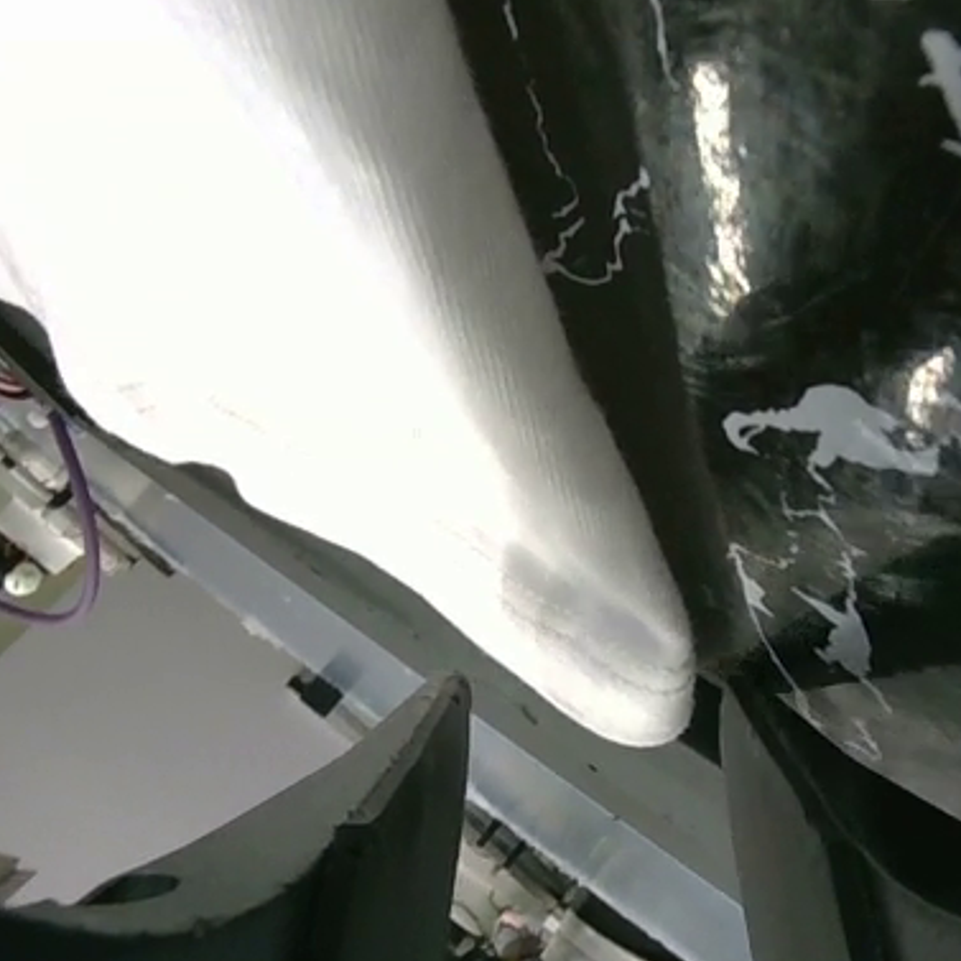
[request] How far is the white fabric located at (207, 154) from where the fingertips are?
1: 18cm 2: 9cm 3: 36cm
[reply] 2
